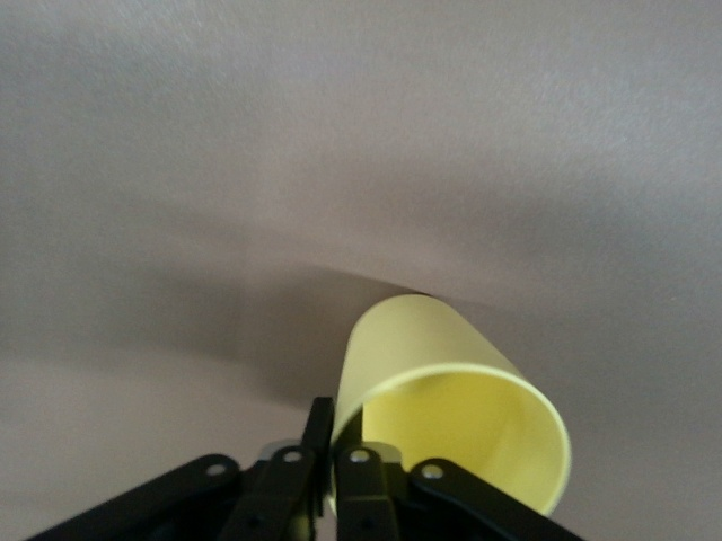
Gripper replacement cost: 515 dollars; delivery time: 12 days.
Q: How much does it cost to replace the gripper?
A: Replacing the gripper costs 515 dollars.
Q: I want to know how far the surface at [526, 50] is from the camera. Use centimetres. Round it.
A: In camera coordinates, the surface at [526, 50] has a depth of 16cm.
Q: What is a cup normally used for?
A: Holding drinks
Q: What's the distance to the cup near [451, 395] from the camera position? Use centimetres. Round it.
A: The distance between the lens and the cup near [451, 395] is 20cm.
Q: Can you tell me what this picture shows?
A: A black robot gripper is at the wall of a pale yellow cup lying on its side on a plain greyish surface.
Q: Next: the surface at [434, 364] or the surface at [477, 46], which is closer to the camera?
A: In this photo, of the surface at [434, 364] and the surface at [477, 46], the one closer to the camera is the surface at [434, 364].
Q: Measure how far the surface at [703, 74] and the cup near [451, 395] are from each other. Use centimetres. Round it.
A: Straight-line distance, the surface at [703, 74] to the cup near [451, 395]: 17cm.
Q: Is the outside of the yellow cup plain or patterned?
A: Plain, with no pattern
